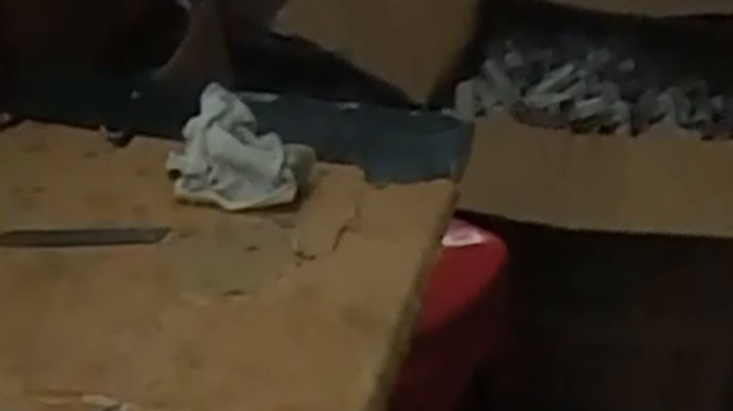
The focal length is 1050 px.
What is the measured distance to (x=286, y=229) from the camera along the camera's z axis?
2.008 ft

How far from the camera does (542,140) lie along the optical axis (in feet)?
4.670

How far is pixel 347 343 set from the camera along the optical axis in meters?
0.501

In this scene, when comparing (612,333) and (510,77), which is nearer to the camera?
(612,333)

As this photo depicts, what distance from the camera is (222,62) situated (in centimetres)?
124.6

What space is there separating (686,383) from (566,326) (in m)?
0.232

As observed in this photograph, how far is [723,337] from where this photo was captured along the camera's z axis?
160.1cm

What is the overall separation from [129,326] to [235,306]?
54 mm

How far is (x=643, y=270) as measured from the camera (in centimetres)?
154.6

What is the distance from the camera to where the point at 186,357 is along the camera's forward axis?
1.547 feet

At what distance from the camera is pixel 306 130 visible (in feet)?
2.582

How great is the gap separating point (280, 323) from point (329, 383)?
0.050 m

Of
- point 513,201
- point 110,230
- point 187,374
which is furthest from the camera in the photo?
point 513,201

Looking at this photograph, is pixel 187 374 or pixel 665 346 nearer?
pixel 187 374

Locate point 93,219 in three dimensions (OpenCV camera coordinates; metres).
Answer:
(-0.157, 0.008, 0.593)

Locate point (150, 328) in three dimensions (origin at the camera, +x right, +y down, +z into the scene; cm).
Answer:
(-10.4, 6.0, 49.5)

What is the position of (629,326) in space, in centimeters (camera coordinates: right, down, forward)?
(37.3, 17.4, 152.4)

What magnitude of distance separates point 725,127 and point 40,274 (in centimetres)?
150.7

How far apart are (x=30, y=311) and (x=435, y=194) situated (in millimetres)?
261

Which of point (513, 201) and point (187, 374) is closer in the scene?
point (187, 374)

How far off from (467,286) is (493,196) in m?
0.198

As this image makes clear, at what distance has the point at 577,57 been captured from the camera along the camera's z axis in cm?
189.7

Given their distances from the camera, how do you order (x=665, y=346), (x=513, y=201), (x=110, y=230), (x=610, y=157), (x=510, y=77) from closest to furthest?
(x=110, y=230), (x=513, y=201), (x=610, y=157), (x=665, y=346), (x=510, y=77)
